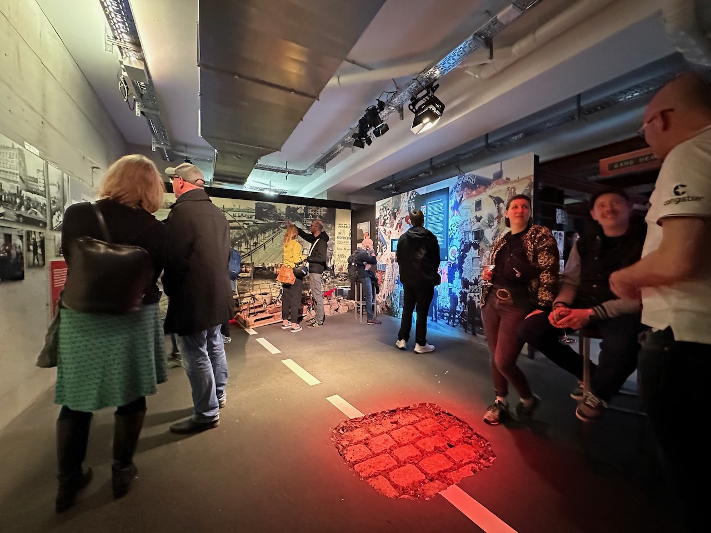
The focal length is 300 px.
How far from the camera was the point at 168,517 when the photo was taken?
1.34 meters

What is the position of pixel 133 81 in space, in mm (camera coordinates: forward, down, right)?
(3096, -1913, -2304)

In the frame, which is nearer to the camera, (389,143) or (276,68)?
(276,68)

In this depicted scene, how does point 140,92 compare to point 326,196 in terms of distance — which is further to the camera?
point 326,196

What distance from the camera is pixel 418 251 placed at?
12.0 ft

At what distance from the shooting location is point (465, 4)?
2.34 m

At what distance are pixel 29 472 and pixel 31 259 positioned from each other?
145 centimetres

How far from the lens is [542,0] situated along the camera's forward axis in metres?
2.09

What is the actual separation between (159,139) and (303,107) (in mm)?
3178

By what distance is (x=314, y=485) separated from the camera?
5.04ft

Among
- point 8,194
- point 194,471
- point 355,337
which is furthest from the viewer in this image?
point 355,337

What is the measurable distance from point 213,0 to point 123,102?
3.31 m

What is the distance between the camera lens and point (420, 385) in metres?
2.71

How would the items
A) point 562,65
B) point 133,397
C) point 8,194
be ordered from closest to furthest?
point 133,397, point 8,194, point 562,65

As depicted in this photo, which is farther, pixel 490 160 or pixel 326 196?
pixel 326 196

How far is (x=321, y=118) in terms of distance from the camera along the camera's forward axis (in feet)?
14.2

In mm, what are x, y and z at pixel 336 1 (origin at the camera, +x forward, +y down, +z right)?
(1711, -1515, -110)

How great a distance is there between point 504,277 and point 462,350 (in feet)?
6.65

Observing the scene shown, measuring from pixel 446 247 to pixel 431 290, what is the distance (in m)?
1.30

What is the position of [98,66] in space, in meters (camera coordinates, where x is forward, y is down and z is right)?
(3.18, -2.12, -2.74)

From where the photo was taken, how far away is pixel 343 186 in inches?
275

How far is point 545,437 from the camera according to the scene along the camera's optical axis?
1924 mm

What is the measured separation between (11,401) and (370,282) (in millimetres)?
4500
